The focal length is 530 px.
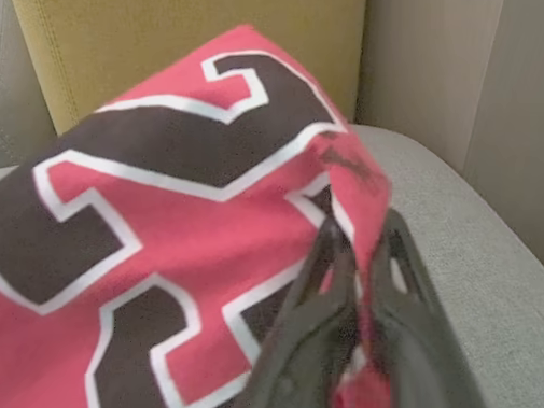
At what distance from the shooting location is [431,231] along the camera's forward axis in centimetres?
34.4

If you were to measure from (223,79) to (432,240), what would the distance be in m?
0.253

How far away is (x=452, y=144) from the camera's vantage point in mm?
460

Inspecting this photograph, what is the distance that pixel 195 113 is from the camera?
113 millimetres

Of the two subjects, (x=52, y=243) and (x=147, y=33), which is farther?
(x=147, y=33)

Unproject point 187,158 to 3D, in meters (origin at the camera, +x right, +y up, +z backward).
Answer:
(-0.017, 0.009, -0.113)

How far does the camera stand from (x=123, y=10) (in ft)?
1.427

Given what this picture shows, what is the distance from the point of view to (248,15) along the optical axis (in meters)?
0.463

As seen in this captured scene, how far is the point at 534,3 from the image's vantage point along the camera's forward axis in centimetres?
36.6

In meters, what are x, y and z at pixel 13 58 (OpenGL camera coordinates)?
(-0.270, 0.155, -0.599)

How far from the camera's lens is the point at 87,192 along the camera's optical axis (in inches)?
4.53

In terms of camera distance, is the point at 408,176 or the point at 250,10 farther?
the point at 250,10

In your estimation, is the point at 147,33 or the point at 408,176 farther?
the point at 147,33

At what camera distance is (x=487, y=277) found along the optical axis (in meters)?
0.312

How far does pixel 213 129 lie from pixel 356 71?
1.541 feet

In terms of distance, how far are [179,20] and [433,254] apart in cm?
28.4

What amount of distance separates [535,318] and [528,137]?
231 millimetres

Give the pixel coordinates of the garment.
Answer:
(120, 304)
